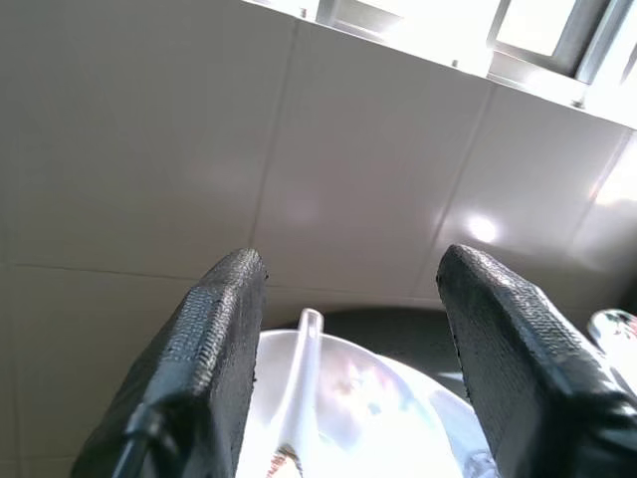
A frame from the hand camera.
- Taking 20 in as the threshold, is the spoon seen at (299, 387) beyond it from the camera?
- no
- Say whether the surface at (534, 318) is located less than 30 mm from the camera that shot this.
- no
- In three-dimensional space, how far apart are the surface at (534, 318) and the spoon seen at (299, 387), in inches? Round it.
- approx. 8 in
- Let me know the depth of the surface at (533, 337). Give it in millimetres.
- approx. 63 mm
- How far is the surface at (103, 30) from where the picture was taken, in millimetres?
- approx. 262 mm
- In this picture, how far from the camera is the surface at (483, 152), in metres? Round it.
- approx. 0.39 m
